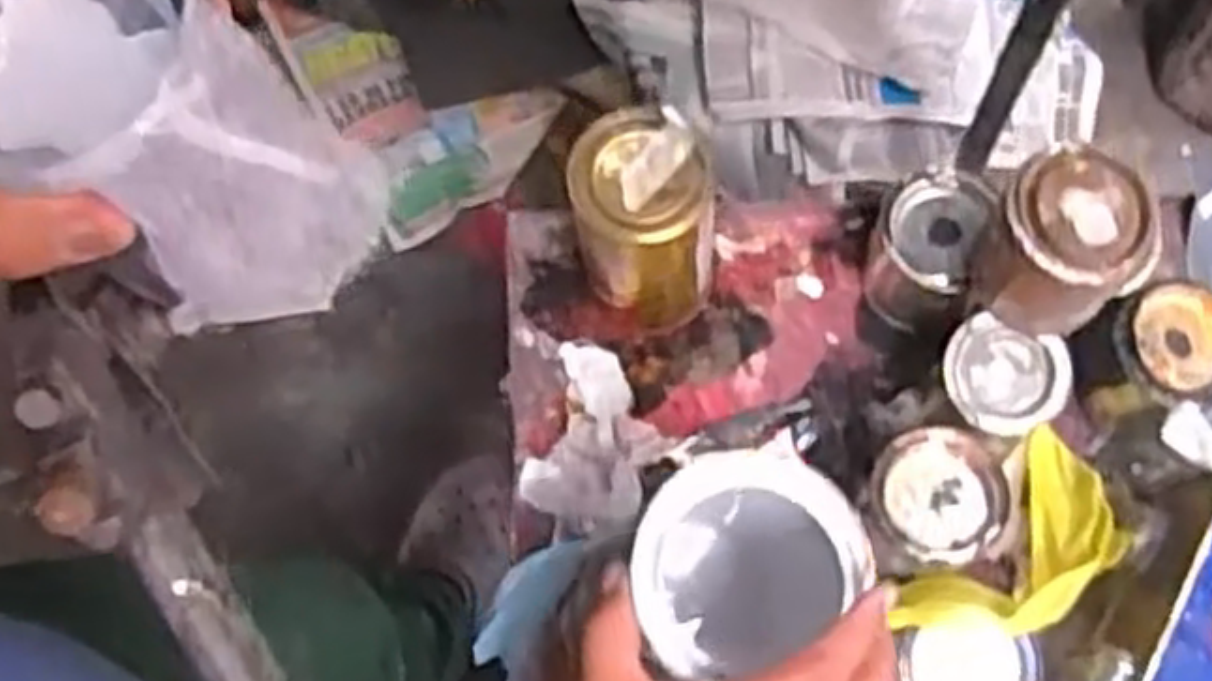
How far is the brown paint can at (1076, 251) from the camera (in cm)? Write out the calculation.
Edges: (978, 252), (1160, 251)
Physical span ≈ 9.3 cm
Span in the image = √((1160 - 978)² + (252 - 251)²) = 182 px
Focal length ≈ 1360 px
Distance from the camera = focal length · physical span / span in the image = 1360 · 9.3 / 182 = 69.5 cm
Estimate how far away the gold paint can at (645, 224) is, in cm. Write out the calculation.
Edges: (625, 108), (667, 329)
Physical span ≈ 12.0 cm
Span in the image = √((667 - 625)² + (329 - 108)²) = 225 px
Distance from the camera = focal length · physical span / span in the image = 1360 · 12.0 / 225 = 72.5 cm
